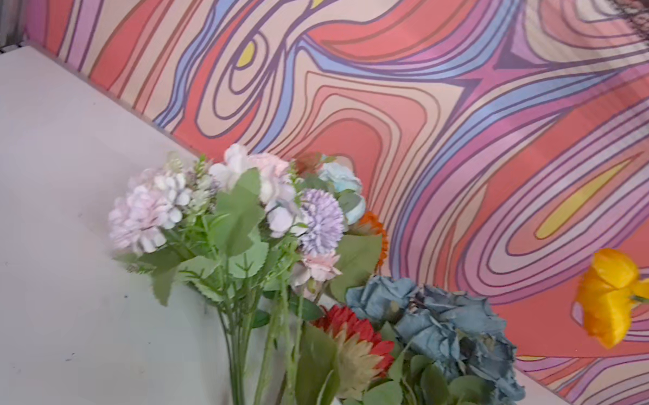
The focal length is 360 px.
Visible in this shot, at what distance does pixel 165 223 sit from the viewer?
8.68 inches

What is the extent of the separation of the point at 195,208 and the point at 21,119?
0.238 meters

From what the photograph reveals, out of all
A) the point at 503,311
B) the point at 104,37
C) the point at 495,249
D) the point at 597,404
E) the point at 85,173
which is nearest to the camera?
the point at 85,173

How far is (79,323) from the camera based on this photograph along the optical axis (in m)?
0.237

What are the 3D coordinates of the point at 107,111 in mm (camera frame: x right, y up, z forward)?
(-264, 103, 414)

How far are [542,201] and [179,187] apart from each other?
1.695ft

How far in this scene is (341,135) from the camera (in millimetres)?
511

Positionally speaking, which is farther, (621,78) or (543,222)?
(543,222)

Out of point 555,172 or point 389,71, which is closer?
point 389,71

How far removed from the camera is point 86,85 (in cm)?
41.6

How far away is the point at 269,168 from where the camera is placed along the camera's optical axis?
0.289 meters

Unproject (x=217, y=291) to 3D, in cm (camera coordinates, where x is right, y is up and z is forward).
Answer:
(-8.3, -6.4, 26.7)

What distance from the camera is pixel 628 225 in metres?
0.581

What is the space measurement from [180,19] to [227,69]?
7.5 centimetres

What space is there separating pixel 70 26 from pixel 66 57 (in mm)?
39

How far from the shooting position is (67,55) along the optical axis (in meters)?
0.444

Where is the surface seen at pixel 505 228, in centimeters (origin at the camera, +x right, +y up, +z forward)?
(26.1, -3.9, 58.3)

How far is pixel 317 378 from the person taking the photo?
295 millimetres

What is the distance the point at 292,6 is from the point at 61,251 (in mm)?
348

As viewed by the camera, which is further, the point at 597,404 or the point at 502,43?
the point at 597,404

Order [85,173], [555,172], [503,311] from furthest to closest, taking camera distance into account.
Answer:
[503,311] > [555,172] > [85,173]

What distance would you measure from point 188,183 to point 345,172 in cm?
24.7

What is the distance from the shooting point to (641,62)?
48.1 centimetres
